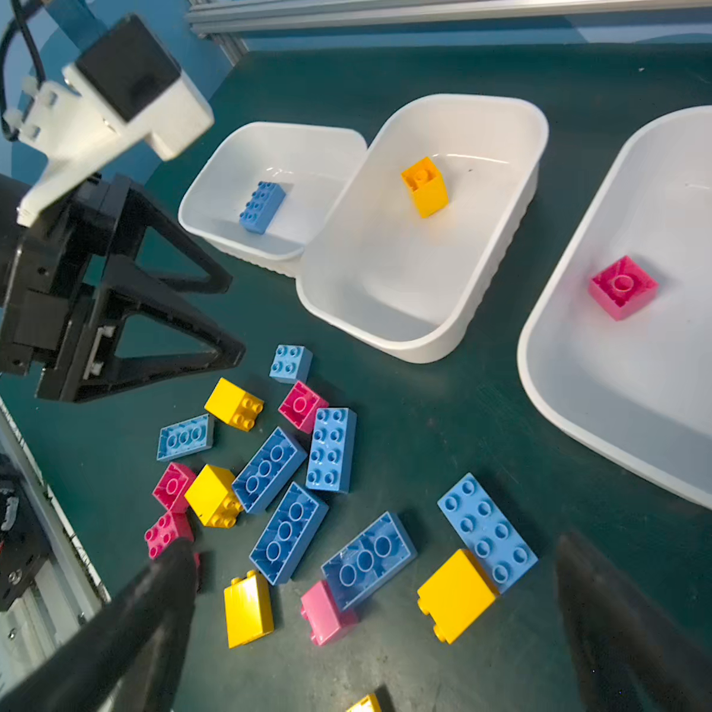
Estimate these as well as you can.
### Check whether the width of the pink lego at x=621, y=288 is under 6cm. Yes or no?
Yes

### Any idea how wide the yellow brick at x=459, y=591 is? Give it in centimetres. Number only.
4.2

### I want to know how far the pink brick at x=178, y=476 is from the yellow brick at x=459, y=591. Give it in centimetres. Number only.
28.4

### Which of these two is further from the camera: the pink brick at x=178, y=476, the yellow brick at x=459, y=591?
pink brick

